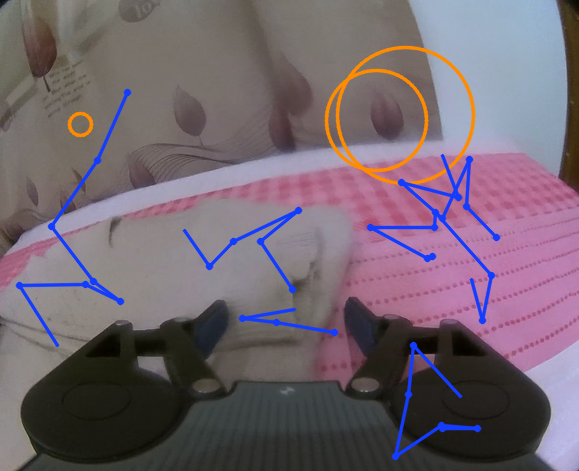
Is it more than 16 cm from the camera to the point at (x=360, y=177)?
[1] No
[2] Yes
[2]
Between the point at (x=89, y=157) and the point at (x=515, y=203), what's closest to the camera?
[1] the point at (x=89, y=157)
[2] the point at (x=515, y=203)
[2]
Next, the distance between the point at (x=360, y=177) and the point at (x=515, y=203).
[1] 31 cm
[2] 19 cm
[2]
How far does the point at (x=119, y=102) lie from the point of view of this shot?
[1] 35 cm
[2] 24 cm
[1]
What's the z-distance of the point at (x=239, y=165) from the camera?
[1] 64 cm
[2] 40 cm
[2]
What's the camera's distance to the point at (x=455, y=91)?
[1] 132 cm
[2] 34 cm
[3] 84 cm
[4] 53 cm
[2]
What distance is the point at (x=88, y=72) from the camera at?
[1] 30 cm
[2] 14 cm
[1]
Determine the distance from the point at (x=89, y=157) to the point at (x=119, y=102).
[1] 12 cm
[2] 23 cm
[1]
